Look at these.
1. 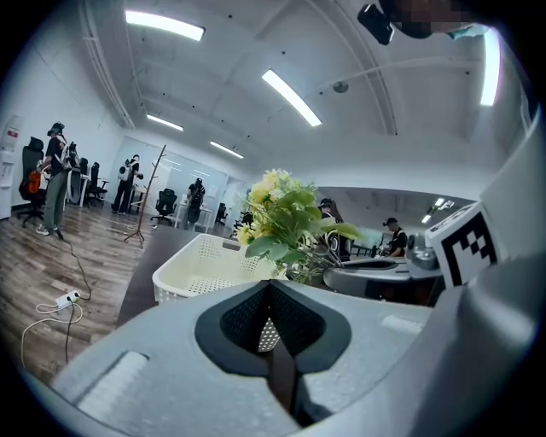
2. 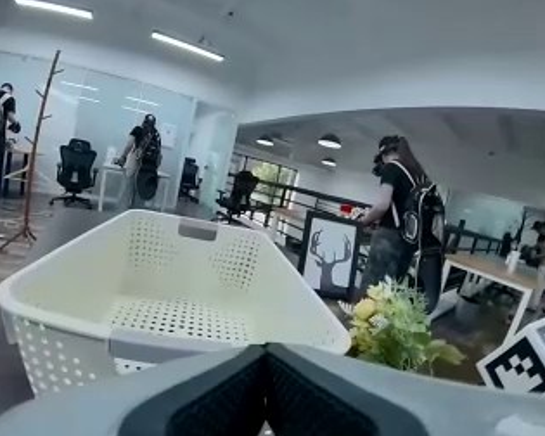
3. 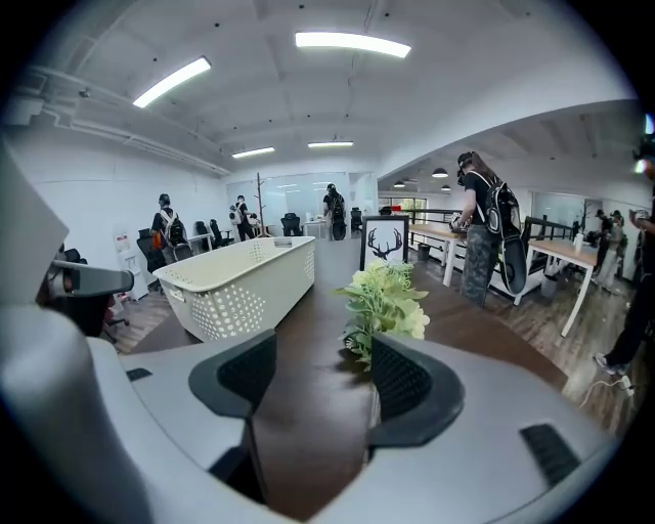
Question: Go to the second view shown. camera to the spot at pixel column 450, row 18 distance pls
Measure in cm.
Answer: 203

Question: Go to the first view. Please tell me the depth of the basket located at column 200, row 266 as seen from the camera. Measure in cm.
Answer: 43

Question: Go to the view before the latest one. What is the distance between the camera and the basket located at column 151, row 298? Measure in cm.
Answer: 42

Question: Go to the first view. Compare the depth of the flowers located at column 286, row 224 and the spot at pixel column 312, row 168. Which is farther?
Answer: spot at pixel column 312, row 168

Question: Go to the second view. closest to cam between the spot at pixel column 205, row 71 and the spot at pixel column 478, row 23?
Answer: spot at pixel column 478, row 23

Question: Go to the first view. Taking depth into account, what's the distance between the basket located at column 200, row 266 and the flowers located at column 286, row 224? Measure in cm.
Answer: 41

